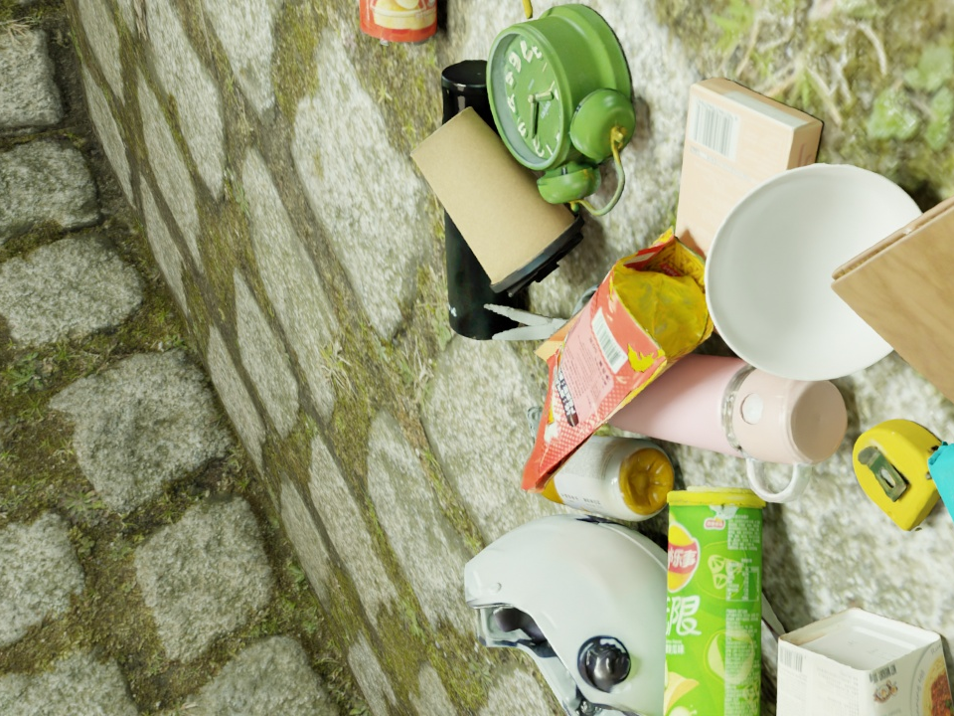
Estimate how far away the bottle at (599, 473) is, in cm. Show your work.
Edge pixels: (549, 476), (666, 504)
Real size across the view ≈ 10.6 cm
Apparent size = sqrt((666 - 549)^2 + (504 - 476)^2) = 120 px
Focal length ≈ 910 px
Depth = focal length * real size / apparent size = 910 * 10.6 / 120 = 80.4 cm
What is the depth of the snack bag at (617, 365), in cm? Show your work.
Edge pixels: (521, 481), (708, 309)
Real size across the view ≈ 17.8 cm
Apparent size = sqrt((708 - 521)^2 + (481 - 309)^2) = 254 px
Depth = focal length * real size / apparent size = 910 * 17.8 / 254 = 63.8 cm
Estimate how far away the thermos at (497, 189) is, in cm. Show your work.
Edge pixels: (441, 126), (553, 268)
Real size across the view ≈ 14.3 cm
Apparent size = sqrt((553 - 441)^2 + (268 - 126)^2) = 181 px
Depth = focal length * real size / apparent size = 910 * 14.3 / 181 = 71.9 cm
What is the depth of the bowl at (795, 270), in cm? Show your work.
Edge pixels: (811, 164), (811, 381)
Real size across the view ≈ 11.9 cm
Apparent size = 381 - 164 = 217 px
Depth = focal length * real size / apparent size = 910 * 11.9 / 217 = 49.9 cm
